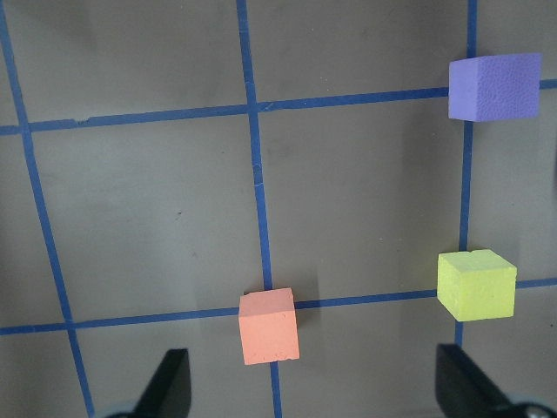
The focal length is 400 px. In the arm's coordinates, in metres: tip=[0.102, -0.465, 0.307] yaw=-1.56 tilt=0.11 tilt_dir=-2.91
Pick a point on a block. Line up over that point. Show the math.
Block: at (496, 87)
Going straight down, the gripper lands at: (284, 206)
Offset right in the image ≈ 0.200 m
Offset up in the image ≈ 0.123 m
Image right, in the arm's axes = (cos(yaw), sin(yaw)) = (cos(-1.56), sin(-1.56)) = (0.011, -1.000)
Image up, in the arm's axes = (-sin(yaw), cos(yaw)) = (1.000, 0.011)
Move = offset right * image right + offset up * image up = 0.200 * (0.011, -1.000) + 0.123 * (1.000, 0.011) = (0.125, -0.199) m
Goal = tip + move = (0.102, -0.465) + (0.125, -0.199) = (0.227, -0.664) m
Length of the move = sqrt(0.125^2 + (-0.199)^2) = 0.235 m
Lined up already (within 0.02 m)? 0.235 >= 0.02, so no
